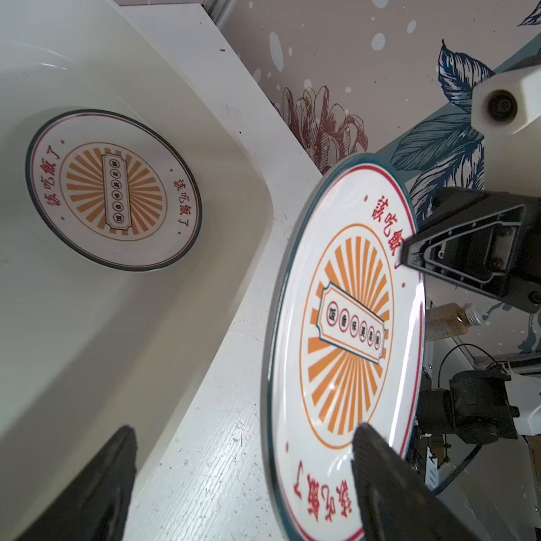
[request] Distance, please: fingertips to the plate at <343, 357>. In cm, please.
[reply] The plate at <343, 357> is 7.9 cm away.
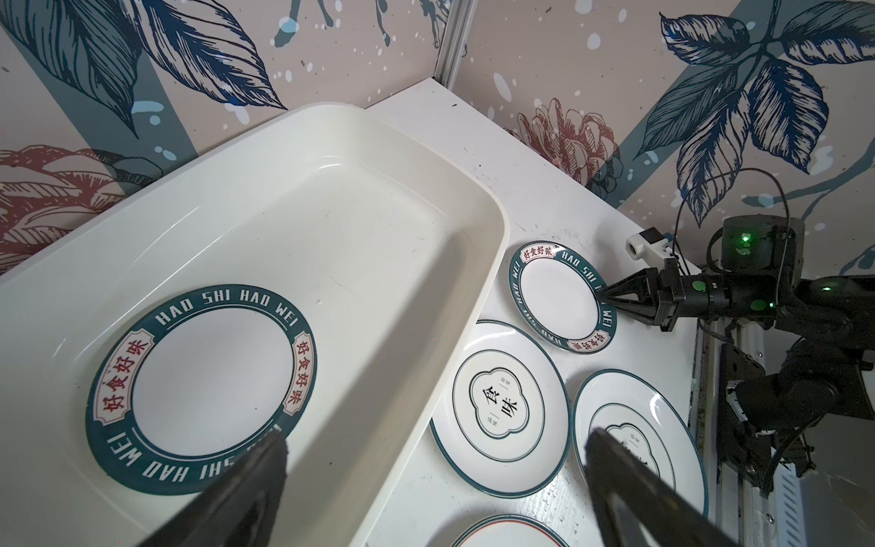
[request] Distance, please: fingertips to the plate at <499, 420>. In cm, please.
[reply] The plate at <499, 420> is 29.8 cm away.
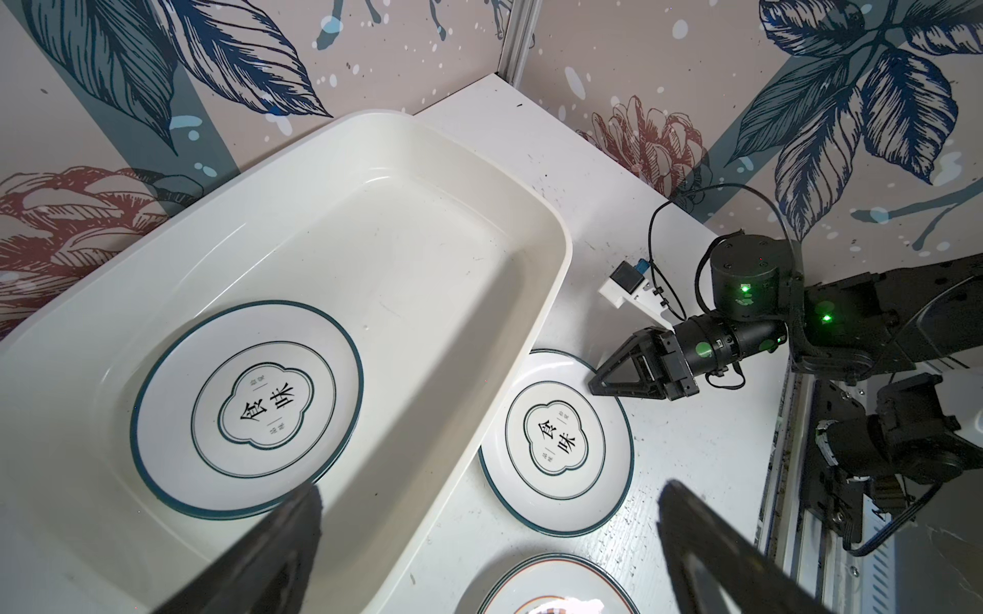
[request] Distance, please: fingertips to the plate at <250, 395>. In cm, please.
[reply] The plate at <250, 395> is 31.9 cm away.
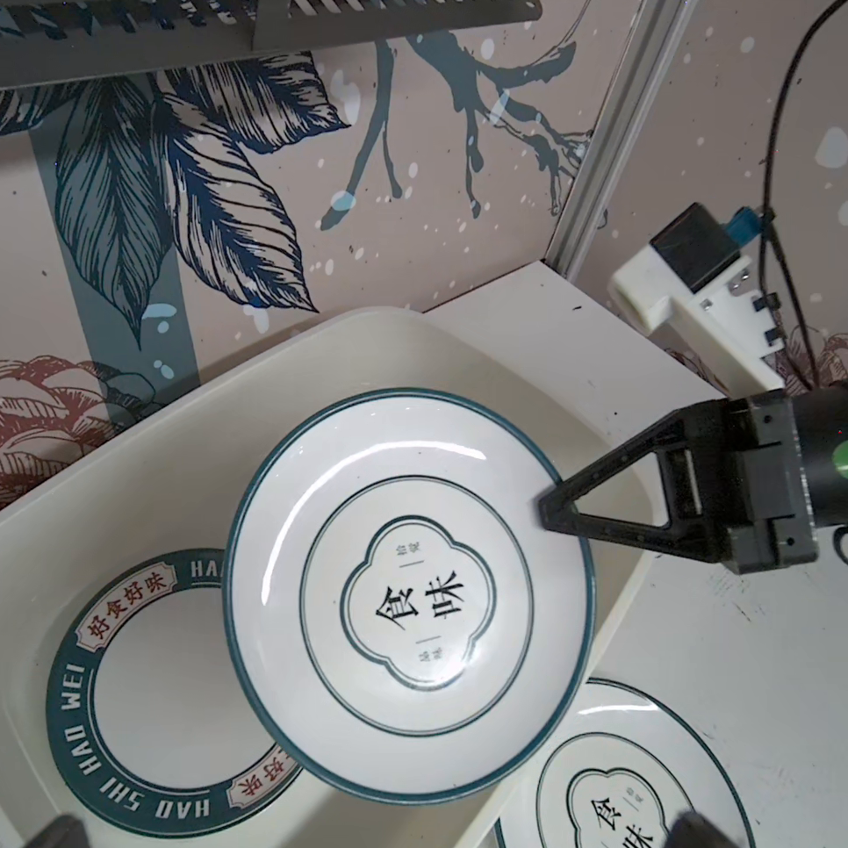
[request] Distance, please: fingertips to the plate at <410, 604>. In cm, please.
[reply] The plate at <410, 604> is 19.3 cm away.
